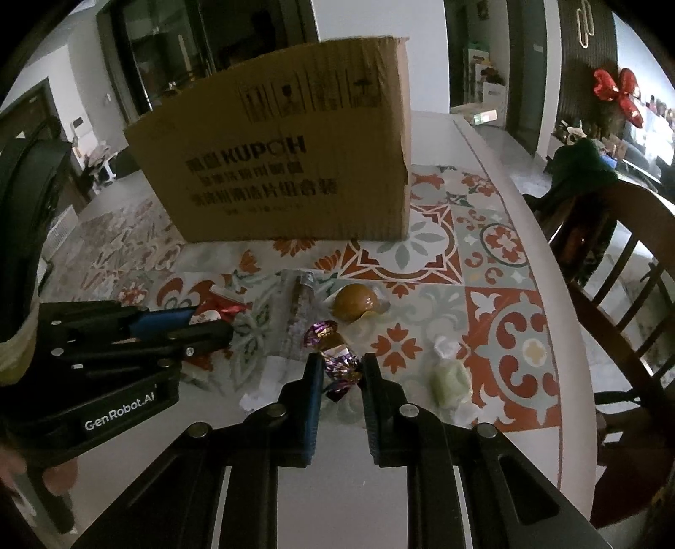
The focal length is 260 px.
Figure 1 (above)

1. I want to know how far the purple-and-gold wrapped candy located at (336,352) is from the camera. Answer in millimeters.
118 mm
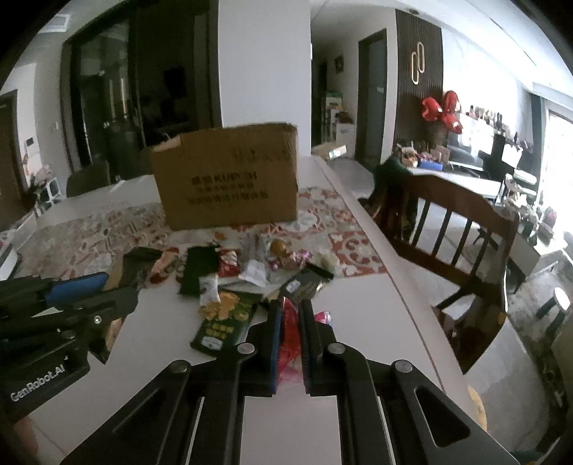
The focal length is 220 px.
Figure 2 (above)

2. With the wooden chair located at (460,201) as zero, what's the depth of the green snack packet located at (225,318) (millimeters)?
-166 mm
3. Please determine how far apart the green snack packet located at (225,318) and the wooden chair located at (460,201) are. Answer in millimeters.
499 mm
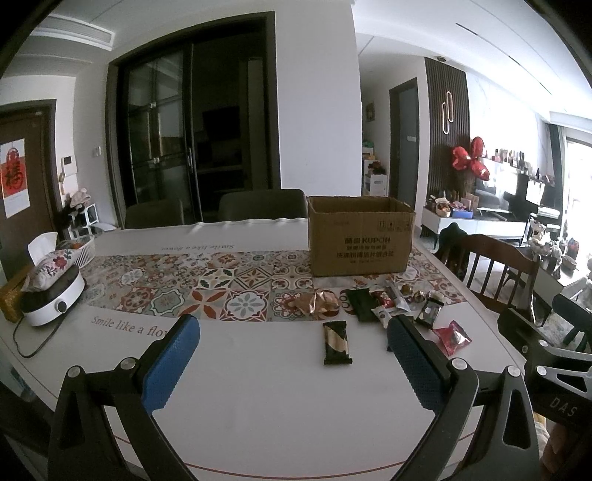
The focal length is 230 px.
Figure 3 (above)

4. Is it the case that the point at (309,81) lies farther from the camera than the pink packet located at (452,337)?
yes
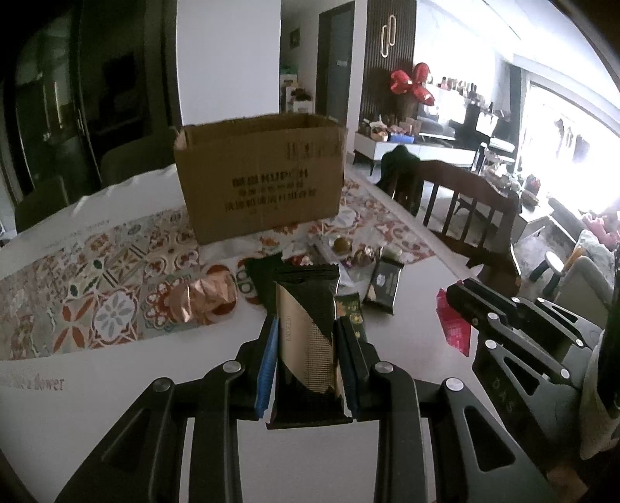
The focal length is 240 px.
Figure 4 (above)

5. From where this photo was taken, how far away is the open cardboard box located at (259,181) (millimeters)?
294 mm
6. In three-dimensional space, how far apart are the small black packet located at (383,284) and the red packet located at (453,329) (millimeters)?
121 mm
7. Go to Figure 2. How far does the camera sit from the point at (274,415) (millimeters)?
142 mm
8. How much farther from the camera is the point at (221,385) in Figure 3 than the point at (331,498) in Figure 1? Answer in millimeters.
164 mm
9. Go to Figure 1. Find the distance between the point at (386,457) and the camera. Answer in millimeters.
61 mm
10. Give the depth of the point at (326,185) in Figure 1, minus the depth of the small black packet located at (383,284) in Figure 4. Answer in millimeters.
-109 mm
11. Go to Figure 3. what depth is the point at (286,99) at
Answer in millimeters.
1320 mm
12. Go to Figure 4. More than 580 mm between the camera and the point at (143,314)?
no
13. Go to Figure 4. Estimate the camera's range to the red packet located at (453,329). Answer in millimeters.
161 mm
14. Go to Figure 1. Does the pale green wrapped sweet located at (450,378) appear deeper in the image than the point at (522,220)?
no
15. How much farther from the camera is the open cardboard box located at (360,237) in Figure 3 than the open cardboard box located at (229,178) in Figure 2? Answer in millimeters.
149 mm
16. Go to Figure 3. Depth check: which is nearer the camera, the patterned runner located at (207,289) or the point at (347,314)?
the point at (347,314)
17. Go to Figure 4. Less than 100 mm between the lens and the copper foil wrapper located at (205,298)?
no
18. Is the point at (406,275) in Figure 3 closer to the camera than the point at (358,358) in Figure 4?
no
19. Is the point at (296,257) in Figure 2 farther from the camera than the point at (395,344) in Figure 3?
yes
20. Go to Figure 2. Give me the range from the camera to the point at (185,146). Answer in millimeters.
270 mm
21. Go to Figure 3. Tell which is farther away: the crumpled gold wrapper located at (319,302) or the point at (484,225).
the point at (484,225)
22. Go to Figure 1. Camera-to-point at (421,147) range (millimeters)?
318 mm
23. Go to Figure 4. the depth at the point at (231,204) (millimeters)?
303 mm
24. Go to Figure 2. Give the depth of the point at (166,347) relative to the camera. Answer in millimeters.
187 mm
